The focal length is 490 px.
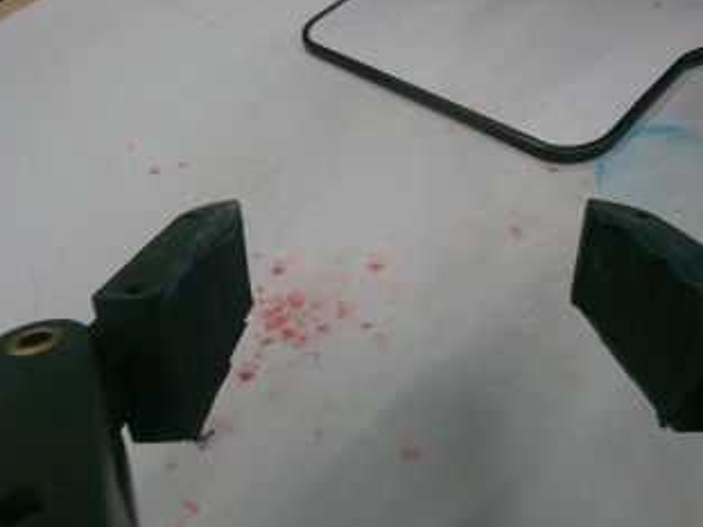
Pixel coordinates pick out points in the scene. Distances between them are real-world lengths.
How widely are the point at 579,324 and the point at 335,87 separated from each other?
0.144 meters

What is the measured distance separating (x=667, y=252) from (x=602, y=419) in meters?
0.055

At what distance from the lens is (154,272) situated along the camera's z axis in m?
0.081

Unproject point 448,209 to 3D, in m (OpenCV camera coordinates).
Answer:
(0.033, -0.018, 0.162)

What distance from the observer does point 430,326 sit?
139mm

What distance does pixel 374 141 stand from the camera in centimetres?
18.9

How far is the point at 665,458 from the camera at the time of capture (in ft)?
0.348

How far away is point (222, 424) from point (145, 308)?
0.237 feet

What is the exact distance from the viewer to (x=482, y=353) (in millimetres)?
131

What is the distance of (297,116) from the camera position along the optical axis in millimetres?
208

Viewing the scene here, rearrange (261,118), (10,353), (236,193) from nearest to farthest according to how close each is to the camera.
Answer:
(10,353)
(236,193)
(261,118)

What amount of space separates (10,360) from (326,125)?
0.151 m

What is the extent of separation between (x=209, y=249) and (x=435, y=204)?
0.092 metres

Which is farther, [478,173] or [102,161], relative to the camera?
[102,161]

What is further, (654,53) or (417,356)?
(654,53)

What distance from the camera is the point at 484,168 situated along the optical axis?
0.553 feet

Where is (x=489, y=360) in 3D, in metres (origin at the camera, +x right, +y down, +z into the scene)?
(0.037, 0.026, 0.129)

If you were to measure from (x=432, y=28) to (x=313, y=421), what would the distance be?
0.586ft

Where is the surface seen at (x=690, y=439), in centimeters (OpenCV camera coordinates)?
(7.8, 4.1, 10.7)

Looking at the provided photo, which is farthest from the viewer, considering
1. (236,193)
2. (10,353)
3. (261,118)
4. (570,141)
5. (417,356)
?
(261,118)

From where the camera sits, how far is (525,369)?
0.412 ft

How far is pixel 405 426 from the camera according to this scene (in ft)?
0.409

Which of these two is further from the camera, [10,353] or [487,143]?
[487,143]
